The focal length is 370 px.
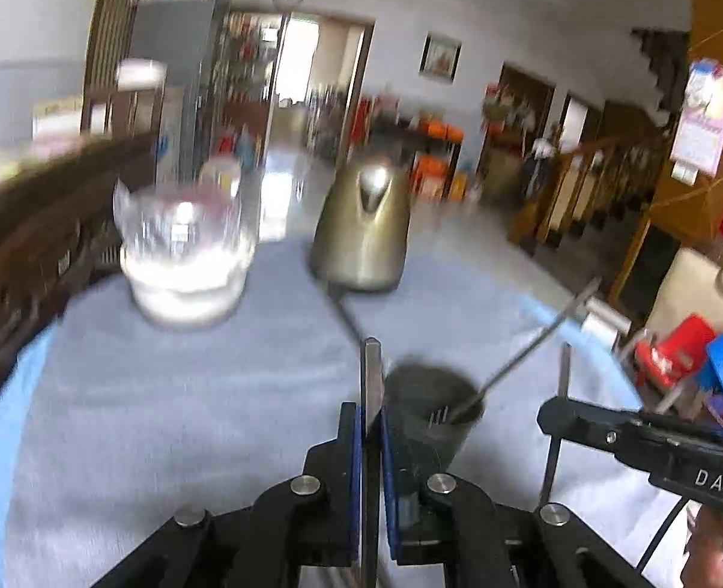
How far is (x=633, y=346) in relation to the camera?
138.8 centimetres

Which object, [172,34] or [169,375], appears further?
[172,34]

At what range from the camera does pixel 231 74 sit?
363.3 centimetres

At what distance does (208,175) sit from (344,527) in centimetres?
260.7

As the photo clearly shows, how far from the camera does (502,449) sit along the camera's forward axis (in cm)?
36.0

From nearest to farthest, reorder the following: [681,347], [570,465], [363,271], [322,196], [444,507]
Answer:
[444,507] < [570,465] < [363,271] < [681,347] < [322,196]

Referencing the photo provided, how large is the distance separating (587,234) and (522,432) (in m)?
3.22

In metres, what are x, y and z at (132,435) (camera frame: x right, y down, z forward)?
(-0.219, 0.131, 0.282)

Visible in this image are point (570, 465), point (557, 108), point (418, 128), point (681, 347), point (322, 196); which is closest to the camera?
point (570, 465)

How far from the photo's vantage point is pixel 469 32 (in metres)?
3.77

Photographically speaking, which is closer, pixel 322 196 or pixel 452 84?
pixel 322 196

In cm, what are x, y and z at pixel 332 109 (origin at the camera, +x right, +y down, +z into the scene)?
(-36.7, -237.6, 432.4)

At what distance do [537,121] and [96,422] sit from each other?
5.78m

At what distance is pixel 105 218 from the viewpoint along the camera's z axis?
1.912ft

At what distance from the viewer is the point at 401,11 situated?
354.7 cm

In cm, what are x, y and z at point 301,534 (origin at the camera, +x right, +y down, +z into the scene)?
(-1.4, 5.4, 6.9)

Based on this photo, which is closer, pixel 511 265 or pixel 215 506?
pixel 215 506

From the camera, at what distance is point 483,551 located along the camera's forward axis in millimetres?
57

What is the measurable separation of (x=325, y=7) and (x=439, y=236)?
317.4cm

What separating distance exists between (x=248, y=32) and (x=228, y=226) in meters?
4.44

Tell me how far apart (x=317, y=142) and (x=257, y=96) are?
3.398ft

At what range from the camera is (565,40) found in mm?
3832

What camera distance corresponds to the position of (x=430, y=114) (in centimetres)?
431.6
